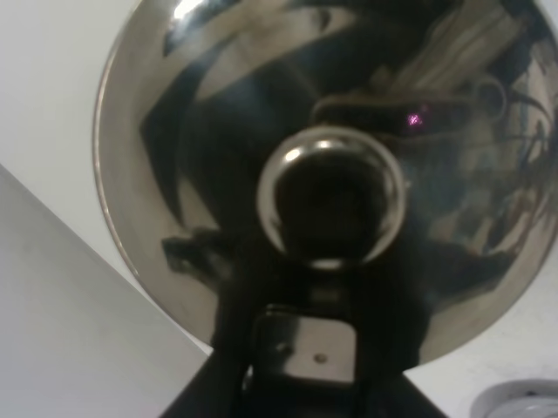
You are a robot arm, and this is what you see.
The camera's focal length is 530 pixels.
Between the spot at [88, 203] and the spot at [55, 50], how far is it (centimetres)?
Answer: Around 11.4 centimetres
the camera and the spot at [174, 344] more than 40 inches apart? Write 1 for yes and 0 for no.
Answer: 0
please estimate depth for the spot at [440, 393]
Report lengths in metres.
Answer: Around 0.302 metres
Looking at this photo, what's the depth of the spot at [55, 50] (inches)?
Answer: Around 10.5 inches
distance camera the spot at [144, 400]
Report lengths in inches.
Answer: Around 16.3 inches
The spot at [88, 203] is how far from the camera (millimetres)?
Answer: Around 350 millimetres
